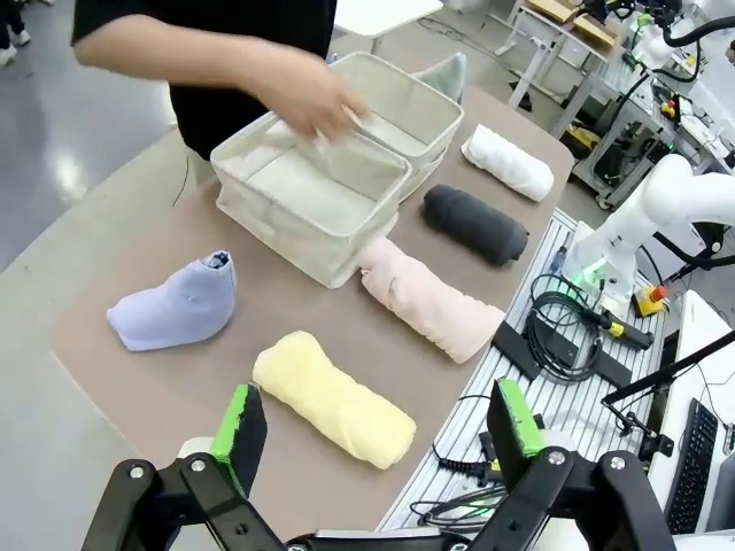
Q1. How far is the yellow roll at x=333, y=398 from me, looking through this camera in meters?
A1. It's roughly 0.53 m from the lens.

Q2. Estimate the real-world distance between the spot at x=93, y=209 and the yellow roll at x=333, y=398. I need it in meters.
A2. I get 1.69 m.

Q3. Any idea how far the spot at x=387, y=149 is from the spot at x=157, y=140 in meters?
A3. Roughly 1.72 m in a straight line.

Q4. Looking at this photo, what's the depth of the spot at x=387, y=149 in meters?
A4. The spot at x=387, y=149 sits about 0.69 m away.

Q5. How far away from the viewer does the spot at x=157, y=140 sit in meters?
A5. 1.89 m, roughly.

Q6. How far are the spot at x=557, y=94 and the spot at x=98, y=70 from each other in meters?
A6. 3.50 m or so.

